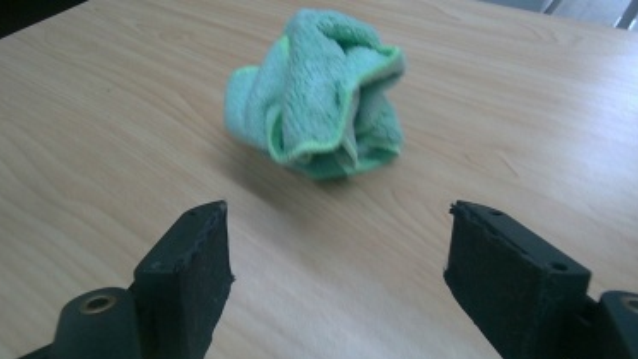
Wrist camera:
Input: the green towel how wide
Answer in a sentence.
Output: To grasp the green towel, the gripper must open about 3.4 inches.
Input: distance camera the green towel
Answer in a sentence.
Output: The green towel has a depth from the camera of 7.0 inches.
